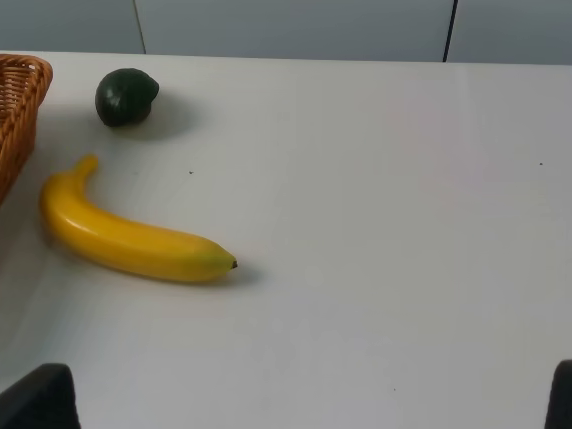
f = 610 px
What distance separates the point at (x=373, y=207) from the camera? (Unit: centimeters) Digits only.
50.6
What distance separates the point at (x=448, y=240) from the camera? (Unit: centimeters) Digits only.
48.2
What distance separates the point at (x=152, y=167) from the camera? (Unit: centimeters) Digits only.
53.8
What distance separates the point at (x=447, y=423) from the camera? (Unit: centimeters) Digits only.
38.2
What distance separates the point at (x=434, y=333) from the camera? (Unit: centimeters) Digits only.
42.5
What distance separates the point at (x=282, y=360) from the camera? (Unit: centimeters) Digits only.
41.1
